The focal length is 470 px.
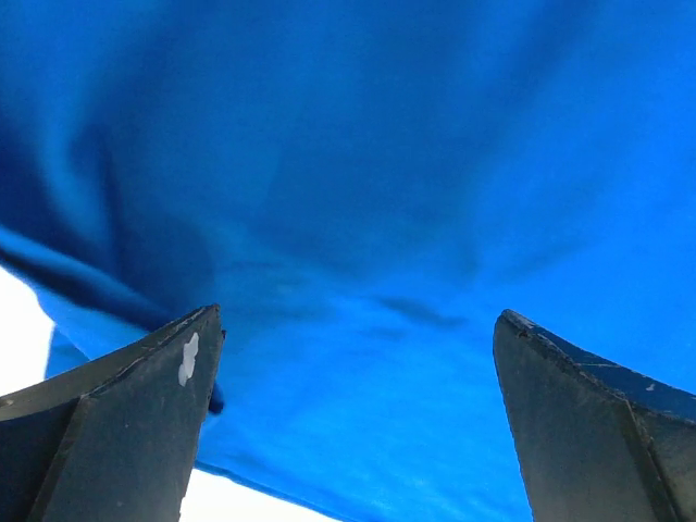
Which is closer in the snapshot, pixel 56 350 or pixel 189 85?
pixel 189 85

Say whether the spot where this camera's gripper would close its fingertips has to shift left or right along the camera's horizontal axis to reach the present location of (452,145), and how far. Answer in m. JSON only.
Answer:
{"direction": "right", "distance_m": 0.030}

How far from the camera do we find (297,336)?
6.95 inches

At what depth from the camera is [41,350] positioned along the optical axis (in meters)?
0.178

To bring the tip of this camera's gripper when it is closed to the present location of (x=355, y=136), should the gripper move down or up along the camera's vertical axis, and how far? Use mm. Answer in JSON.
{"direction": "up", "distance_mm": 56}

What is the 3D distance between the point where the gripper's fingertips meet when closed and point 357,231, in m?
0.030

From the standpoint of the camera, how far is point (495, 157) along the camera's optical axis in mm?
142

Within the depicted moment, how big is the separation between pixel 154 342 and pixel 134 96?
0.070 m

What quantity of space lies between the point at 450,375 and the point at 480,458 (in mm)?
56

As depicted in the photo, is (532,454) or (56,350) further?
(56,350)

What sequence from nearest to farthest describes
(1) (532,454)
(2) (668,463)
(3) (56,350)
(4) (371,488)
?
(2) (668,463) → (1) (532,454) → (3) (56,350) → (4) (371,488)

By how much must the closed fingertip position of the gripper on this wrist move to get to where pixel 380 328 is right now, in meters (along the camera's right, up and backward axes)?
(0.010, -0.006, -0.026)

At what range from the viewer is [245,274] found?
162 millimetres

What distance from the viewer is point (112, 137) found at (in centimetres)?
13.8

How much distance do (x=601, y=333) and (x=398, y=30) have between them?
13.4cm

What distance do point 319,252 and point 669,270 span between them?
125mm

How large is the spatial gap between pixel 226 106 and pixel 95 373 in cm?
7.9

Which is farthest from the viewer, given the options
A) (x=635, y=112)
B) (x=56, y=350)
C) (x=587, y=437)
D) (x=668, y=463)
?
(x=56, y=350)

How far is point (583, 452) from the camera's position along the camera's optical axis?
8.9cm

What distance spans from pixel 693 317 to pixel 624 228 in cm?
5.4

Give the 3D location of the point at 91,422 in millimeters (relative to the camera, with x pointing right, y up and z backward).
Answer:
(-43, -27, -79)

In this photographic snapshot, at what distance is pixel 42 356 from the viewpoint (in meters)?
0.179

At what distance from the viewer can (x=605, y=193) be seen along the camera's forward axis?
0.490 feet

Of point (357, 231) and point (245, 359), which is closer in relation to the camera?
point (357, 231)

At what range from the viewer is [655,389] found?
0.084 m

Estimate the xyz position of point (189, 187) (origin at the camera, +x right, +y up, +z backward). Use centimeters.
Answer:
(-4.9, 2.3, -14.6)

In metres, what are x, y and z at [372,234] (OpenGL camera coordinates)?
(0.008, 0.009, -0.155)
